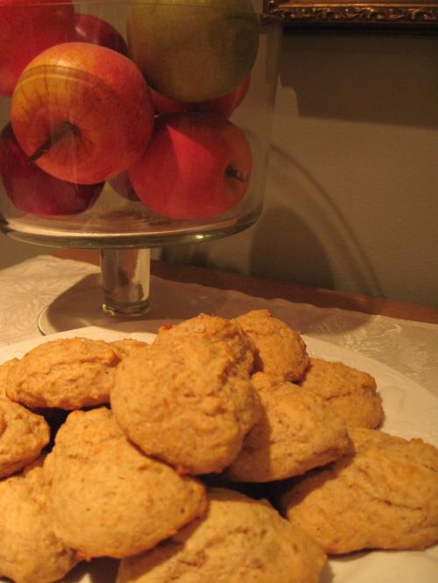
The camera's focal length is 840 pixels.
the apple in glass bowl seen at (82,112) width across: 0.075 meters.
the round drop biscuit seen at (114,489) measured width: 0.058 meters.
the apple stem seen at (52,139) distance from lens: 0.446 meters.
